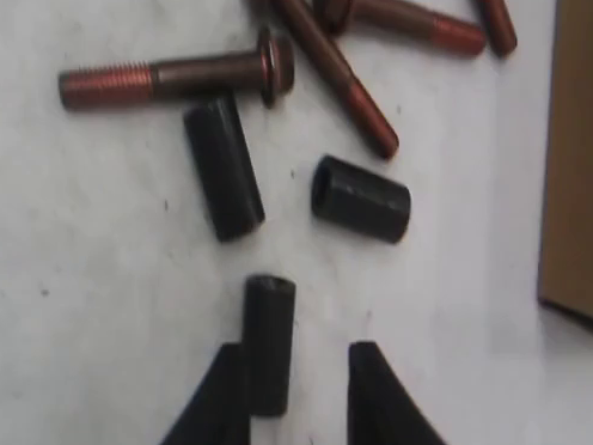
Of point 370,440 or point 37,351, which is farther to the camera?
point 37,351

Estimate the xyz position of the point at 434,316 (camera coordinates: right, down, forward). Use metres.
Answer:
(0.049, 0.033, 0.212)

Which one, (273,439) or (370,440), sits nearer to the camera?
(370,440)

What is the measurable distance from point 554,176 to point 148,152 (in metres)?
0.14

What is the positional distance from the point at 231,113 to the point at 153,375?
8.1cm

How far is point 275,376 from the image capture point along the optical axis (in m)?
0.18

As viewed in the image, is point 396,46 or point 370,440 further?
point 396,46

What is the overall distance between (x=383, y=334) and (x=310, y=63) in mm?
94

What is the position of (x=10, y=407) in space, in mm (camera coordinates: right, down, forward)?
(-78, 50, 164)

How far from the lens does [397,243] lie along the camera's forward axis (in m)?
0.20

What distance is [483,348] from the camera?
0.22m

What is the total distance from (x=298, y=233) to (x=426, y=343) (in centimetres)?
6.4

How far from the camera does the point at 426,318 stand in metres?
0.21

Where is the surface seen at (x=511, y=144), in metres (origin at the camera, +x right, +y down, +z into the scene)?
(0.078, -0.028, 0.214)

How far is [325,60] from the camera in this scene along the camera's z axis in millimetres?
178

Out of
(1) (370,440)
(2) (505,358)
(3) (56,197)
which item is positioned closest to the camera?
(1) (370,440)

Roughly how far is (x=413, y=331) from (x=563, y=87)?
0.10 m

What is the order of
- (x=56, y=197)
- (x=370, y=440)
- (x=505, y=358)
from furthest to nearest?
(x=505, y=358), (x=56, y=197), (x=370, y=440)

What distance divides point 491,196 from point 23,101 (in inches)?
6.14

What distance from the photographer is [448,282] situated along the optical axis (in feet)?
0.70

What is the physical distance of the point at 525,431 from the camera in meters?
0.23

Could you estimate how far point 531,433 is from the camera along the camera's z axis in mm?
230

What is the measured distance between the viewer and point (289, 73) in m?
0.17
